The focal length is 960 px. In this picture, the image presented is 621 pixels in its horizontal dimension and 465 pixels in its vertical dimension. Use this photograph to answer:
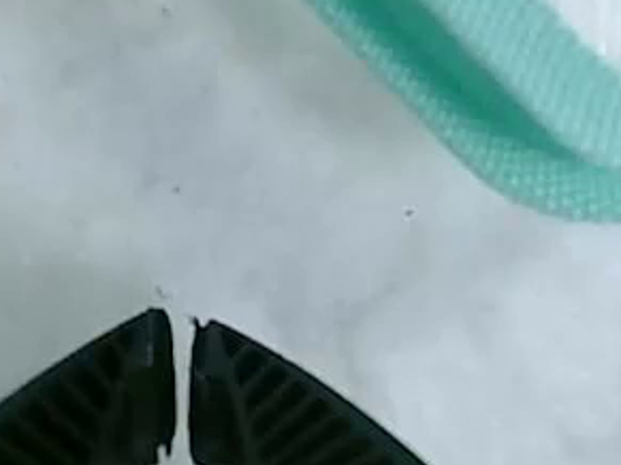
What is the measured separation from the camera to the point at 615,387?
16.8 centimetres

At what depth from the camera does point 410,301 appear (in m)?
0.165

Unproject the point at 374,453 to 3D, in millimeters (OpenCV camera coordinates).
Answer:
(7, 25, 108)

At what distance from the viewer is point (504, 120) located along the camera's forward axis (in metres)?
0.153

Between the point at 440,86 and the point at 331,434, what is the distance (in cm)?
6.5

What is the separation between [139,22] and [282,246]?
0.150 feet

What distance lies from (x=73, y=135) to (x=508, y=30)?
0.238 ft

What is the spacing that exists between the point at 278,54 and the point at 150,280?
4.5 centimetres

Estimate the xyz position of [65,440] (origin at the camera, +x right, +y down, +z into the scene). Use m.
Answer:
(-0.028, 0.023, 0.107)

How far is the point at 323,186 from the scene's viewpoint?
0.165 metres

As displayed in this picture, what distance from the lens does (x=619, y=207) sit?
15.4 centimetres

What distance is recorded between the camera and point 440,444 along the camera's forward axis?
0.163 meters

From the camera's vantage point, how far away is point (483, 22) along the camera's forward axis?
0.147 m

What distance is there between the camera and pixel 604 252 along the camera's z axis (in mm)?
171

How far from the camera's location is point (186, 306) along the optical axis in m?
0.160

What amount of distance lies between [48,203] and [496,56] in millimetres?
76

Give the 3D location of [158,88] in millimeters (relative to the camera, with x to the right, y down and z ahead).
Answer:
(-26, -25, 163)
